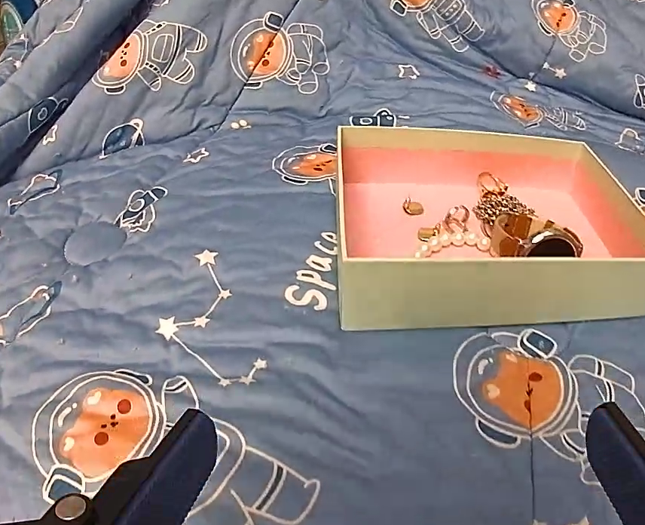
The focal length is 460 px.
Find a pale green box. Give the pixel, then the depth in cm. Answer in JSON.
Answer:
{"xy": [501, 288], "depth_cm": 22.0}

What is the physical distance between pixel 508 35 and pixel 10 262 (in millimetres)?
552

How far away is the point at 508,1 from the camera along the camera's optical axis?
0.47 m

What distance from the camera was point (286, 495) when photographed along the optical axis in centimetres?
16.3

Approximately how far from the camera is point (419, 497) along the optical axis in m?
0.16

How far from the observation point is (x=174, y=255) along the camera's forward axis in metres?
0.28

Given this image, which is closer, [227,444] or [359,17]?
[227,444]

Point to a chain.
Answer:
(497, 206)

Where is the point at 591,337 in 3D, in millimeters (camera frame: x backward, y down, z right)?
(-228, 43, 151)

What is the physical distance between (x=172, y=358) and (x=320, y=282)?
9.5 centimetres

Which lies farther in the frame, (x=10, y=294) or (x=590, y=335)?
(x=10, y=294)

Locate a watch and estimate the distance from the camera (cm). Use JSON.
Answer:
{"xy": [544, 243], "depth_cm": 24.3}

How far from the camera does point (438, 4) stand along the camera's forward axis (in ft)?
1.53

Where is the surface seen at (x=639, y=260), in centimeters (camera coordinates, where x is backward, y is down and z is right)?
(-20.8, -0.2, 17.0)

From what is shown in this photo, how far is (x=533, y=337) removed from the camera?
9.17 inches

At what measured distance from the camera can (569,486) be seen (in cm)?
15.9

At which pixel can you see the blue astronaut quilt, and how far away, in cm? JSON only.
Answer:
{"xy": [102, 237], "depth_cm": 30.0}

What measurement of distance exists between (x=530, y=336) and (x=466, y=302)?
0.152ft

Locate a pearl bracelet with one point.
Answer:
(452, 243)

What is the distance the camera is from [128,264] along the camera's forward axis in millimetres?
277

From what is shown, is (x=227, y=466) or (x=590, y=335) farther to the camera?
(x=590, y=335)

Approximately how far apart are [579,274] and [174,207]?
0.887ft
